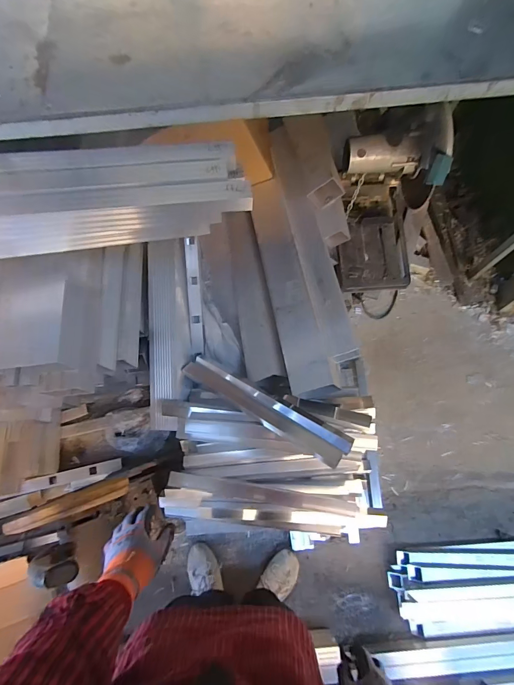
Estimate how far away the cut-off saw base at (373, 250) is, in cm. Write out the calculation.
Endpoints: (372, 217), (372, 291)
Real size ~ 27.7 cm
Size in pixels = 291 - 217 = 74 px
Focal length ~ 350 px
Distance from the camera = focal length * real size / size in pixels = 350 * 27.7 / 74 = 131.0 cm
